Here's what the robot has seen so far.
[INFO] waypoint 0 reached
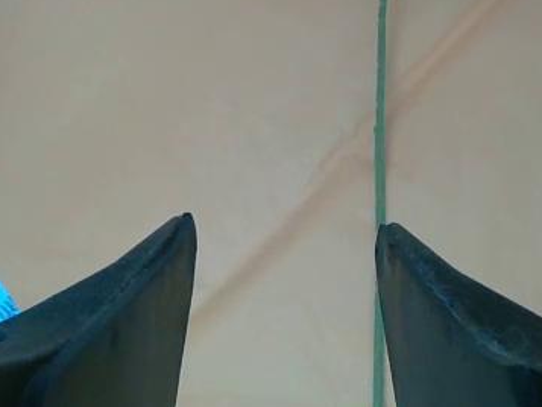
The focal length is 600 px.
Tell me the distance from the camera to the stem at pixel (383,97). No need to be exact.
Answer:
35cm
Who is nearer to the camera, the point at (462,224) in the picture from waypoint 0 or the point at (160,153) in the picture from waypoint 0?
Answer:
The point at (462,224) in the picture from waypoint 0
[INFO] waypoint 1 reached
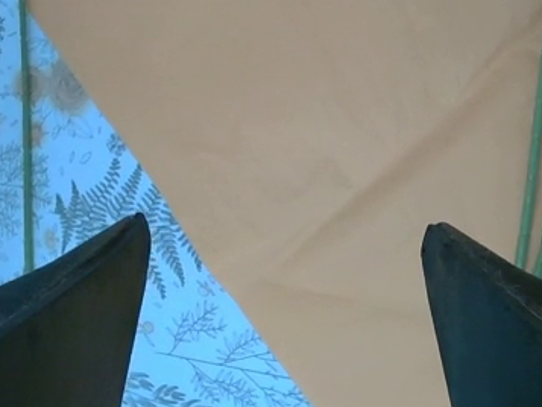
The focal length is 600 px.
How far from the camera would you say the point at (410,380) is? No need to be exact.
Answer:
36cm
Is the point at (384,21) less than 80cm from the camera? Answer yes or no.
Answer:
Yes
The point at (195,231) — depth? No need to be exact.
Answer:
41cm
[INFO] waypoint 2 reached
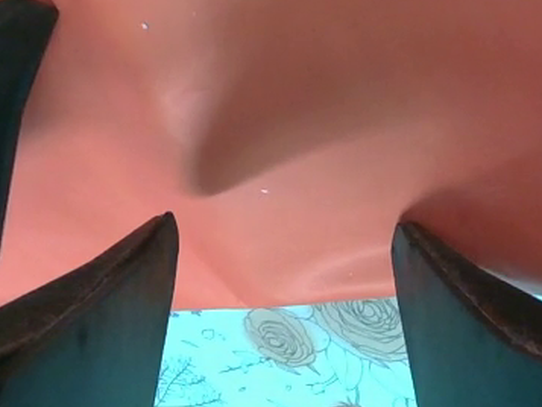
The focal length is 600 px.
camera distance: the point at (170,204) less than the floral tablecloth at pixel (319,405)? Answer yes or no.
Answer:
Yes
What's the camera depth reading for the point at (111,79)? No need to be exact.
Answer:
17cm
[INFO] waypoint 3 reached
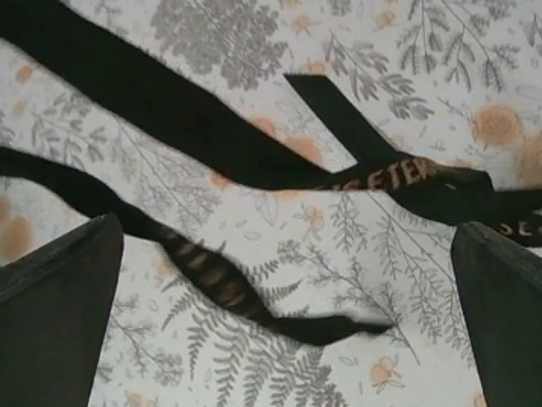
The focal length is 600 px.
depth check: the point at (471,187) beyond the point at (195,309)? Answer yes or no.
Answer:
No
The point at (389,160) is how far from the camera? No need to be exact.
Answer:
40cm
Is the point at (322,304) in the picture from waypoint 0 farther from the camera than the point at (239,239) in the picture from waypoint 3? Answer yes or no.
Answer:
No
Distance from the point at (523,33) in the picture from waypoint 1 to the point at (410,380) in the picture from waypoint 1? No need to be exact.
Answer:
21cm
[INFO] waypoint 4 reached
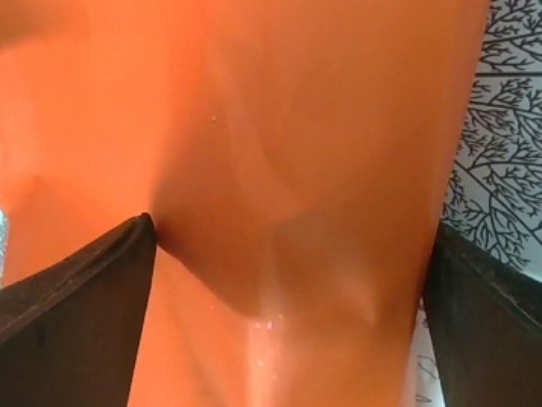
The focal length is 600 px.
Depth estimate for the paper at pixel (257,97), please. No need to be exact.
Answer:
11cm
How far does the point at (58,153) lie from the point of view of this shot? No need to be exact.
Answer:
16cm
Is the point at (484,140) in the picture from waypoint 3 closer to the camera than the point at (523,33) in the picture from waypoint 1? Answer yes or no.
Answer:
No
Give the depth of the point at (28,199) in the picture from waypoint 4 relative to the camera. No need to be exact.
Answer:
18cm
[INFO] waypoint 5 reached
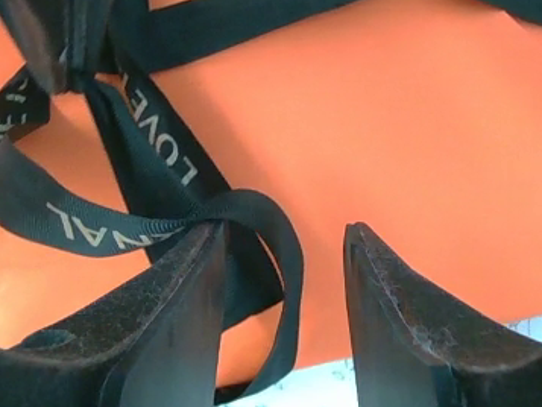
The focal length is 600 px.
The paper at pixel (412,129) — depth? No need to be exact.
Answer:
23cm
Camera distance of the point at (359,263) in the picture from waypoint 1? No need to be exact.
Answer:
36cm
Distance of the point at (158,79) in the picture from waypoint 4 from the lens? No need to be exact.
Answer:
13cm
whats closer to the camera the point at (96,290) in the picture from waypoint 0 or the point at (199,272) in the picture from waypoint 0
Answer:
The point at (96,290) in the picture from waypoint 0
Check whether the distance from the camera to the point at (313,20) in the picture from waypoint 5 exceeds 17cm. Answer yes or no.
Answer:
Yes
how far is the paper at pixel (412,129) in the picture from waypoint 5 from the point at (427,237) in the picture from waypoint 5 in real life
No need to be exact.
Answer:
4cm
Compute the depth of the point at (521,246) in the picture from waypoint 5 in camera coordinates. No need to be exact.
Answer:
23cm
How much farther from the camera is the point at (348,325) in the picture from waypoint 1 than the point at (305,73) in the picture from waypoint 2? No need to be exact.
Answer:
23cm
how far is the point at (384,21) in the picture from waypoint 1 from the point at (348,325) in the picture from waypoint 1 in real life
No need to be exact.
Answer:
18cm
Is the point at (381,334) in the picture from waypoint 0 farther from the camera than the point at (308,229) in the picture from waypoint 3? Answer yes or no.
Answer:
No
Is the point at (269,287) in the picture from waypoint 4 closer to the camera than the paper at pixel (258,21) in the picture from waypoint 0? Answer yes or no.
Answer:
Yes
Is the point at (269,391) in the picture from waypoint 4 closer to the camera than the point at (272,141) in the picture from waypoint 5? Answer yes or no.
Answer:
Yes
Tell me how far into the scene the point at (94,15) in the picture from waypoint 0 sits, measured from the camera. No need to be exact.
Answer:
41cm
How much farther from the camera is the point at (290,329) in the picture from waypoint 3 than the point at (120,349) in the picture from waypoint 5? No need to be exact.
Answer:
33cm
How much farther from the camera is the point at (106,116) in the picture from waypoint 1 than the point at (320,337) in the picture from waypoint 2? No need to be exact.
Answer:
24cm
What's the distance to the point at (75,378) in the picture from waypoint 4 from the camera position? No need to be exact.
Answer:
10cm
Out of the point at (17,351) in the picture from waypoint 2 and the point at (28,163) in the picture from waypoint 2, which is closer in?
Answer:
The point at (17,351) in the picture from waypoint 2
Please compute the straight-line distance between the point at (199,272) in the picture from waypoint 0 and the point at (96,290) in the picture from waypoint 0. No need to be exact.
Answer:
29cm
